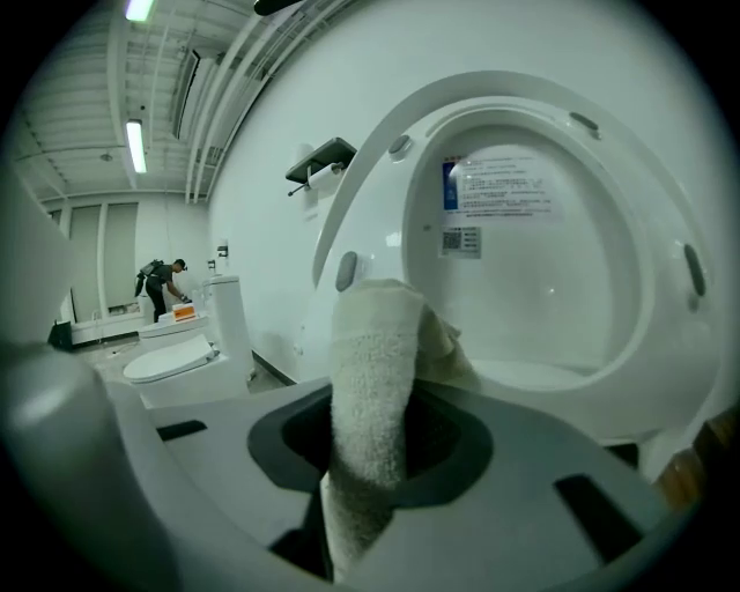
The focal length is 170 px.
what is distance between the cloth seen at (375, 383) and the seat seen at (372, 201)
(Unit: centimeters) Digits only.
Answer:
18
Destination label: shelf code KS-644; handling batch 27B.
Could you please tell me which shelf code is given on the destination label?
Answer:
The shelf code is KS-644.
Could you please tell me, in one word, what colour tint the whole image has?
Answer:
Green
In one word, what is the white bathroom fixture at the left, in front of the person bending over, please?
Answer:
Toilet
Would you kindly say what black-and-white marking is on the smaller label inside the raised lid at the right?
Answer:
A square QR code
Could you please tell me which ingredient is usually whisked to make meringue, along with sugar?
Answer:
Egg whites
